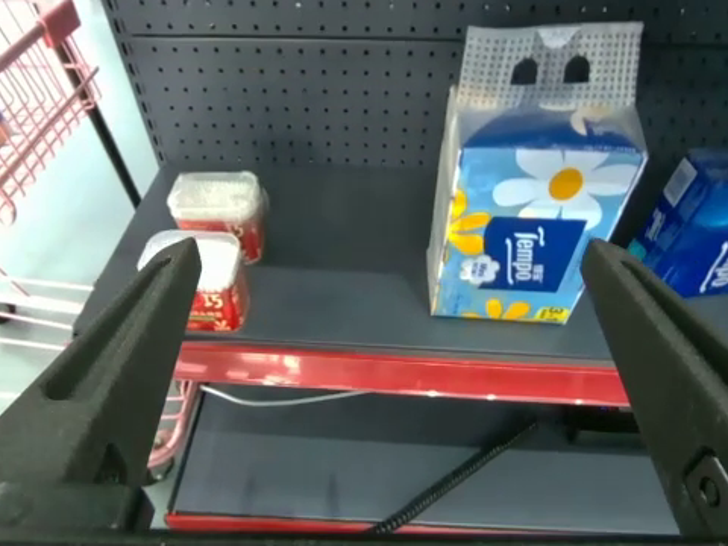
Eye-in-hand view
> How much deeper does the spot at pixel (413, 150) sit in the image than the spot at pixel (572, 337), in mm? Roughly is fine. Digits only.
181
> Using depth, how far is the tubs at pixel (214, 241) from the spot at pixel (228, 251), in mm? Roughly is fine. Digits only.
17
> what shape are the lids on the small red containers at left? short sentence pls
They're roughly rectangular with rounded corners.
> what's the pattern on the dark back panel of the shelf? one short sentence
It has rows of small punched holes, like pegboard.
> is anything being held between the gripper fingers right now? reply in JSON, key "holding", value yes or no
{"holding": "no"}
